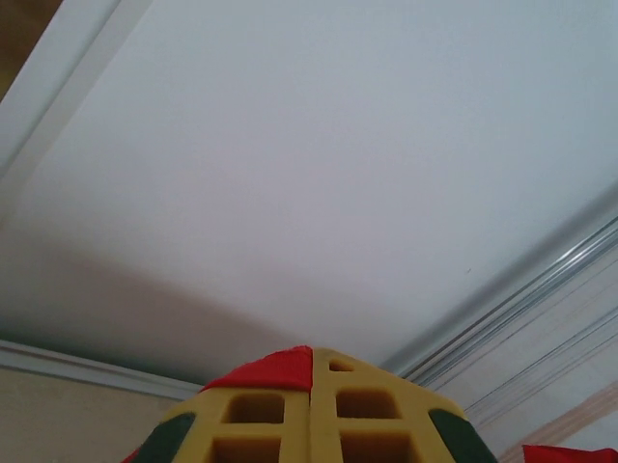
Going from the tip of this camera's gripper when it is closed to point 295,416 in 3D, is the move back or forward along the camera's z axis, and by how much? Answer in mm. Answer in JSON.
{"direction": "back", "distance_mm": 31}

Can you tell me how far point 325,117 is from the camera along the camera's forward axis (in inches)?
21.80

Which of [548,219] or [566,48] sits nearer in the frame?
[566,48]

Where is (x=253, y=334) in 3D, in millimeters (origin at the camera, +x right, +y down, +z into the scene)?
(-110, 224, 800)

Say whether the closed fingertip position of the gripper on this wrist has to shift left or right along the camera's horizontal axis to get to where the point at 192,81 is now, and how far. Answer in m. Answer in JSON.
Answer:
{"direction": "left", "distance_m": 0.143}

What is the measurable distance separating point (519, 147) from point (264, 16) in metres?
0.527

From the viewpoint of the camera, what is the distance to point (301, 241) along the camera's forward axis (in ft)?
2.249

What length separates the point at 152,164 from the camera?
0.522 m

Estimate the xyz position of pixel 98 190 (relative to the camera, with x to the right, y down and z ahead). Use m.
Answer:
(-0.290, -0.054, 0.523)

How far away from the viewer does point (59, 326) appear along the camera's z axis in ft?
2.099

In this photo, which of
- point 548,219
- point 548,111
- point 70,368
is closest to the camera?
point 70,368

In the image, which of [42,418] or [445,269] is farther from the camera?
[445,269]

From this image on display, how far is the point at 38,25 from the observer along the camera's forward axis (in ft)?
1.294

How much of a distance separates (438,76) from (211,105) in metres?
0.341

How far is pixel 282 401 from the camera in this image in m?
0.070

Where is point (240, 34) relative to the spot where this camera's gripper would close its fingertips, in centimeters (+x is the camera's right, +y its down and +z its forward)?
(-7.9, -27.3, 36.3)

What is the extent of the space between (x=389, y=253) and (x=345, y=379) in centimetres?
71.7

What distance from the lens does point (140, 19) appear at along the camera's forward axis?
42.0 cm

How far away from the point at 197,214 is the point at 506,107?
0.549 meters

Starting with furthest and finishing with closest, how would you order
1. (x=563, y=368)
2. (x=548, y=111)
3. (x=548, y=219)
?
(x=548, y=219)
(x=563, y=368)
(x=548, y=111)

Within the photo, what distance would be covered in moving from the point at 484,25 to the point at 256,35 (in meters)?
0.335

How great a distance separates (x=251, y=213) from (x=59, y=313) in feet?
1.202

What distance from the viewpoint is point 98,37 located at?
417 millimetres

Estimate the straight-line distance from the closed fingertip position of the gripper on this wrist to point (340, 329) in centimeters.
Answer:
81.7

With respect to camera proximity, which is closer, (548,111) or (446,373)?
(548,111)

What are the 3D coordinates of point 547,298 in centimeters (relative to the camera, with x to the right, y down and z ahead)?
(55.3, 15.8, 84.8)

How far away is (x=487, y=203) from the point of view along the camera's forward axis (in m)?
0.768
